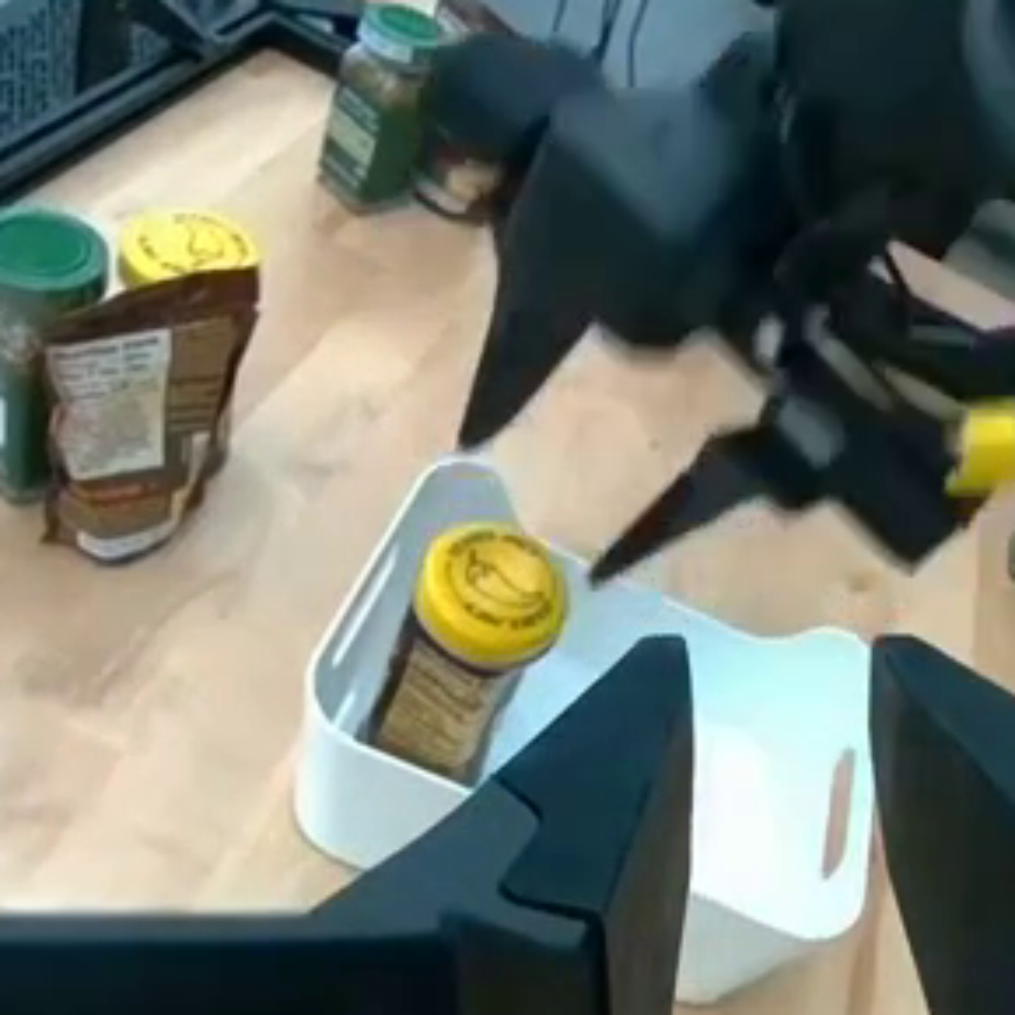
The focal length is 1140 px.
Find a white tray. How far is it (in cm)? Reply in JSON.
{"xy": [782, 687], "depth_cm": 47.8}
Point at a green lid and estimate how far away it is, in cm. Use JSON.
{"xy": [36, 253], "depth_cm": 38.2}
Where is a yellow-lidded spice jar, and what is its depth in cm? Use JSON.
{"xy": [488, 617], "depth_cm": 34.6}
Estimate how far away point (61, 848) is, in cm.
36.0
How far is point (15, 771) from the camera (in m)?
0.370
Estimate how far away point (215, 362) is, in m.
0.408
